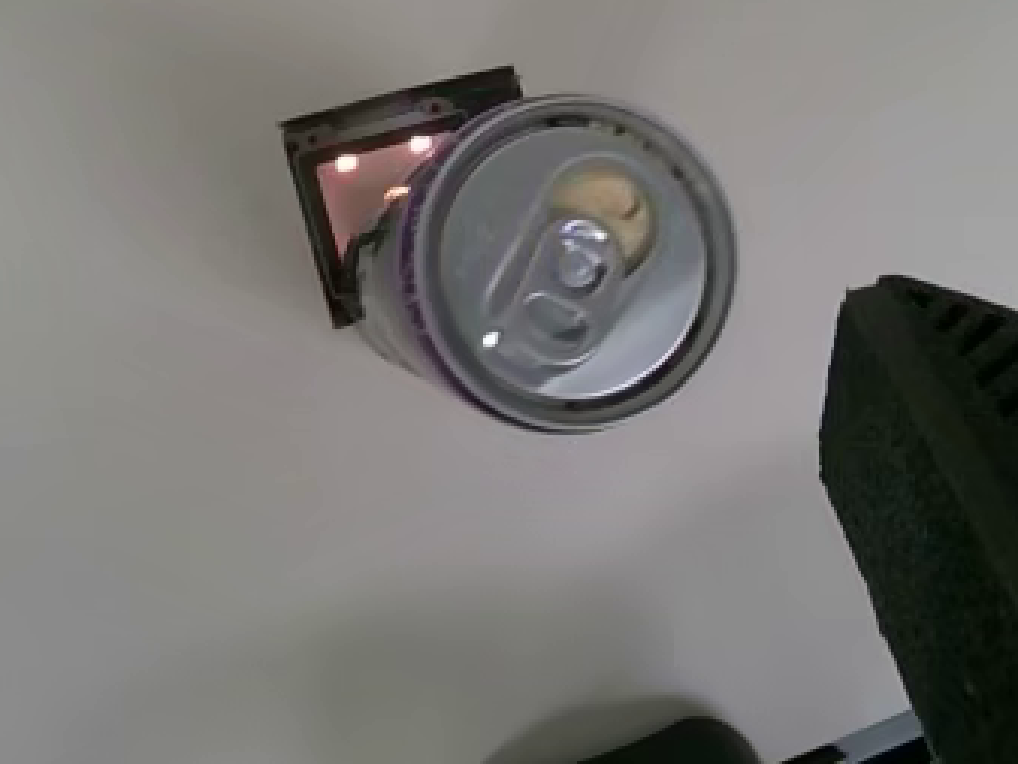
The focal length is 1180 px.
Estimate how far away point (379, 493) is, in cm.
33.4
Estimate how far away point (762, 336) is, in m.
0.36
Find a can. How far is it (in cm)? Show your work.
Location: (545, 270)
Endpoints: (477, 403), (629, 108)
Apparent span = √((629 − 477)² + (403 − 108)²) = 332 px
Physical span ≈ 5.5 cm
Depth = focal length × physical span ÷ apparent span = 1180 × 5.5 ÷ 332 = 19.5 cm
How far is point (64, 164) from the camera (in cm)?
32.3
